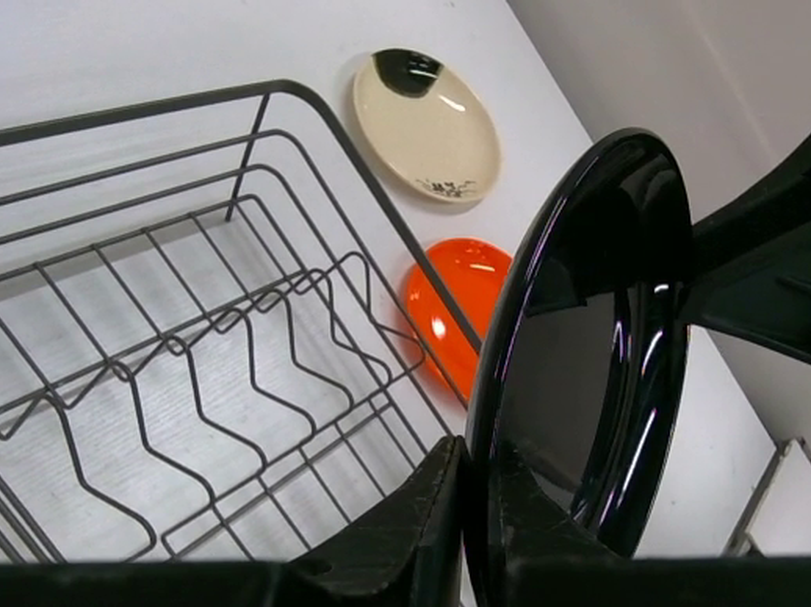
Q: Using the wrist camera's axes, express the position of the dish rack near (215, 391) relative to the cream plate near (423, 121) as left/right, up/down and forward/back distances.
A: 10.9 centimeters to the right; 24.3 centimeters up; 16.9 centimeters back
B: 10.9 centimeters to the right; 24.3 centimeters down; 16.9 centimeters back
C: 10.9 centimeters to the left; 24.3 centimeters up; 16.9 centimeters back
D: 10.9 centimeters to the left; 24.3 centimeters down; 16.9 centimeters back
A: D: 10.9 centimeters to the left; 24.3 centimeters down; 16.9 centimeters back
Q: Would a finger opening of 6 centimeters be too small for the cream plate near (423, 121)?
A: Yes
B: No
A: A: Yes
